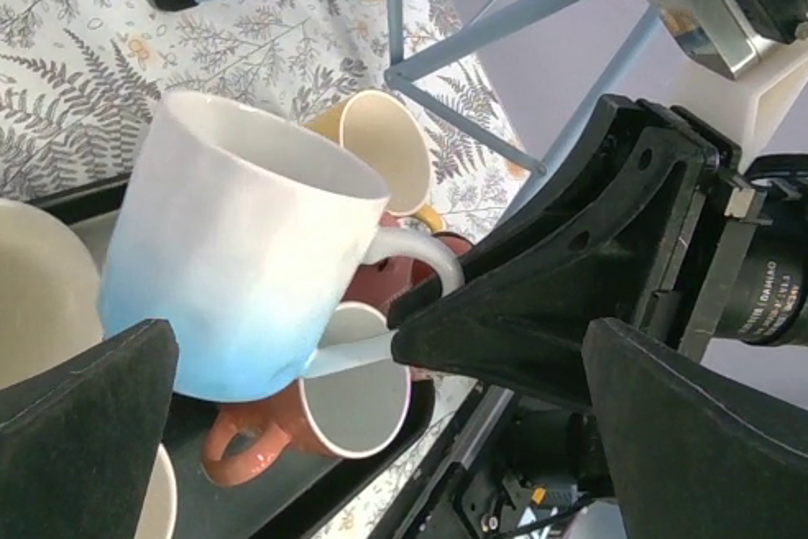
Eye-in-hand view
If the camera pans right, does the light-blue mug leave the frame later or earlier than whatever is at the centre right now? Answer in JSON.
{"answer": "earlier"}
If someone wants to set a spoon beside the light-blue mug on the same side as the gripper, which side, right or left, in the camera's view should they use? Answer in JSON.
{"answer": "right"}
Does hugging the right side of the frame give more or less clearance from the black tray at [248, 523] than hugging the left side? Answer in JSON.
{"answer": "more"}
